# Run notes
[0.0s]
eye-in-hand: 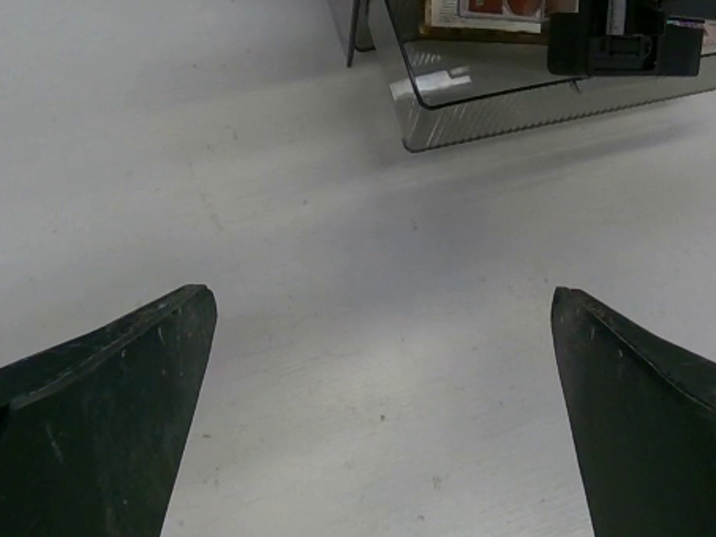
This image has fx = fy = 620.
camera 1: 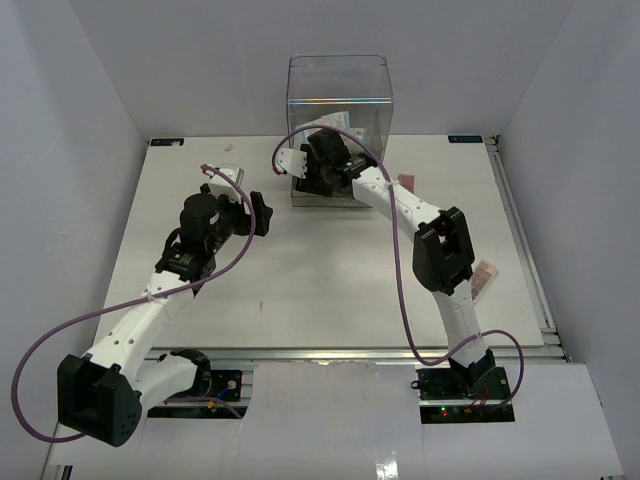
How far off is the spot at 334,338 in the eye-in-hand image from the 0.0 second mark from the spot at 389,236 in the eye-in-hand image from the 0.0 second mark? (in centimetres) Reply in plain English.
7.3 centimetres or so.
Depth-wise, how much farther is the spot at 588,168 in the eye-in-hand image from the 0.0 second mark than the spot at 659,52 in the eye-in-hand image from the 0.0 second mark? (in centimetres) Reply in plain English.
by 20.0 centimetres
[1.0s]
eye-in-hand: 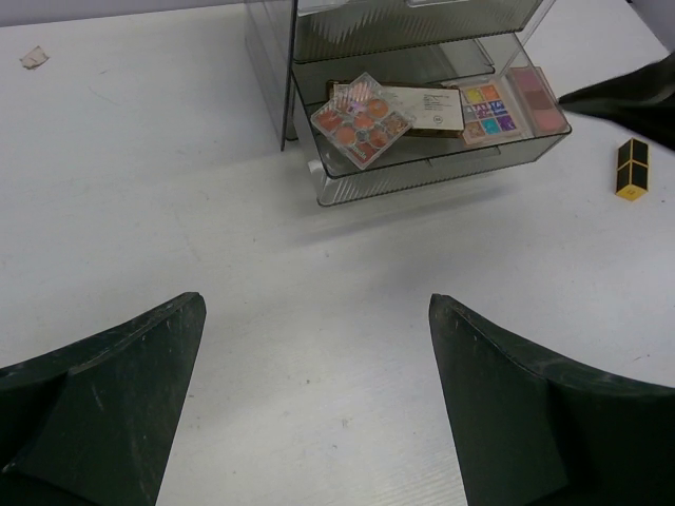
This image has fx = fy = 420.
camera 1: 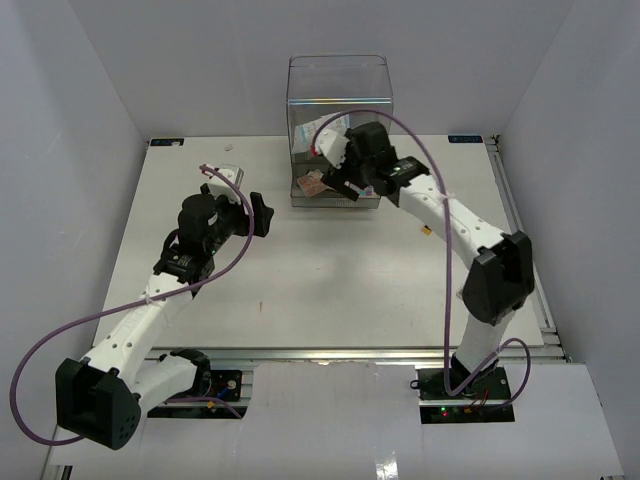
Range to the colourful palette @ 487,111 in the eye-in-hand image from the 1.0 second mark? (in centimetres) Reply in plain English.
41.7 centimetres or so.
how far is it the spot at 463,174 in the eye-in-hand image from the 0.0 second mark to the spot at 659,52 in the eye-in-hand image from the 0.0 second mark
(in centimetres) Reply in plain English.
I get 19.5 centimetres.
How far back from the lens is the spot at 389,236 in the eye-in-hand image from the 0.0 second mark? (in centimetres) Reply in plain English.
About 38.6 centimetres from the camera.
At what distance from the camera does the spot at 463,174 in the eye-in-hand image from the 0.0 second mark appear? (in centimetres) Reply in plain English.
About 40.4 centimetres.
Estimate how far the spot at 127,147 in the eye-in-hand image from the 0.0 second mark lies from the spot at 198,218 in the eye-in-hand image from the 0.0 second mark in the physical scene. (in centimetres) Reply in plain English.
Close to 6.6 centimetres.
